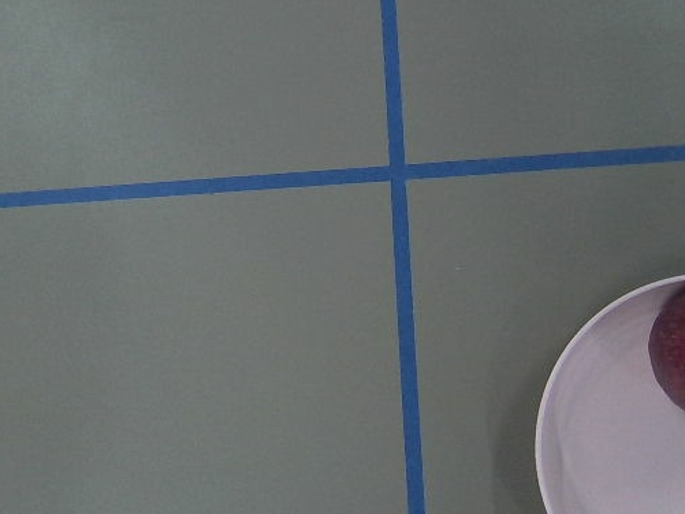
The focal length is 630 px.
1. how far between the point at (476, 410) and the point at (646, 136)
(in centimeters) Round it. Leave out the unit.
20
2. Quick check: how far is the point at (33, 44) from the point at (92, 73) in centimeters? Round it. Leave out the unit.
5
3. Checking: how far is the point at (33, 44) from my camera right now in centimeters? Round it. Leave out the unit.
45
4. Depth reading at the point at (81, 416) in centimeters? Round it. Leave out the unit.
41
